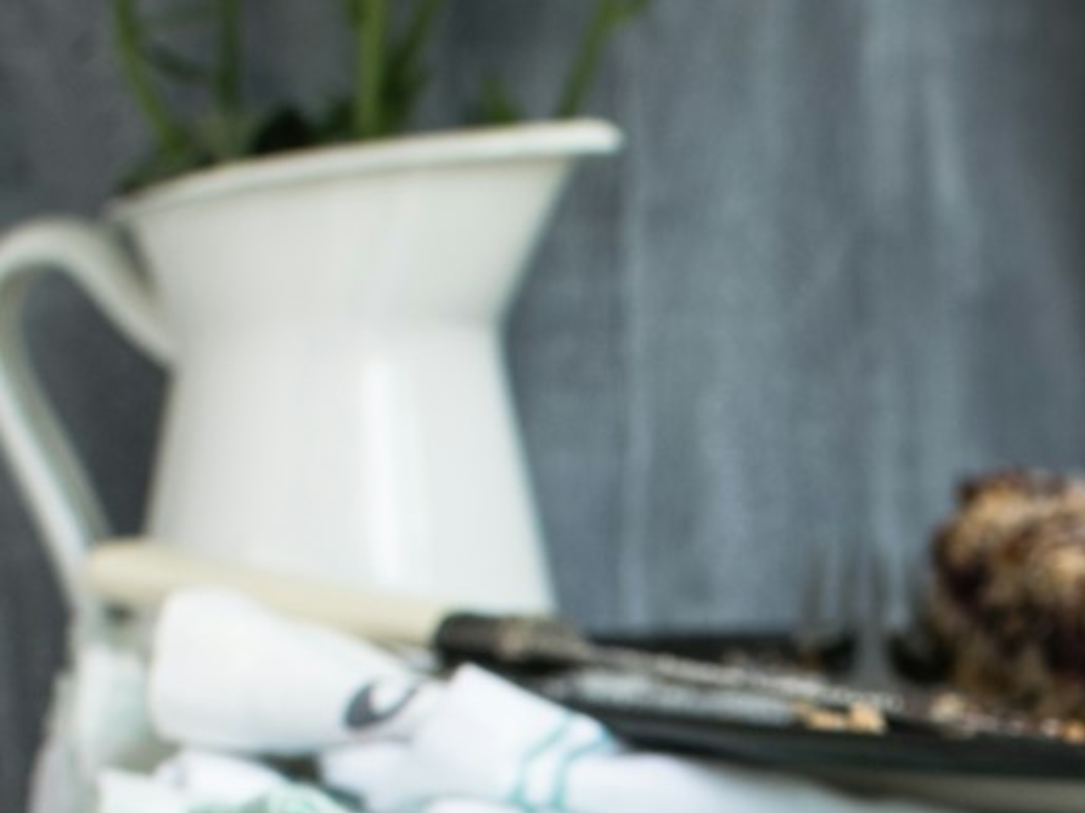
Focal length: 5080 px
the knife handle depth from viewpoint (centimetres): 78.3
